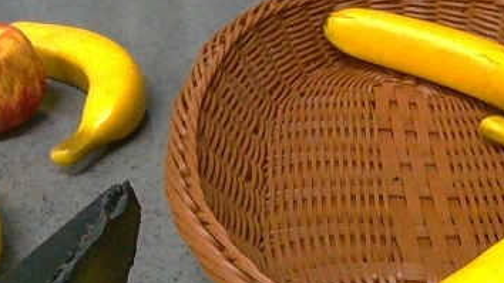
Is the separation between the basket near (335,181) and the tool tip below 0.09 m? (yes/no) No
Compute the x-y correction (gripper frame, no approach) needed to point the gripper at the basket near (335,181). Right: 0.009 m and down: 0.149 m
